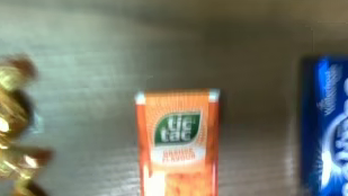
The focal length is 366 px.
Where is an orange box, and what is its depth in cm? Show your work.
Location: (177, 158)
Opposite edges: (139, 159), (218, 155)
Apparent span = √((218 - 139)² + (159 - 155)²) = 79 px
Actual span ≈ 3.6 cm
Depth = focal length × actual span / apparent span = 366 × 3.6 / 79 = 16.7 cm
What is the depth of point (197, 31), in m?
0.176
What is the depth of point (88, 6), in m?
0.165
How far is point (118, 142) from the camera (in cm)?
17.7
